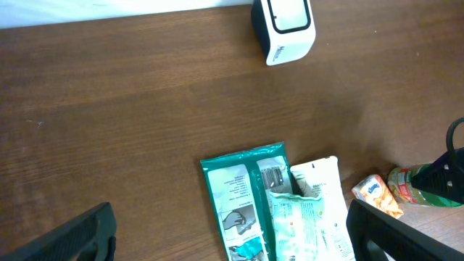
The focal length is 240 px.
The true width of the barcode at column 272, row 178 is 1.2 inches.
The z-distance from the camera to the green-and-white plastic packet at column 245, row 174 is 14.3 inches.
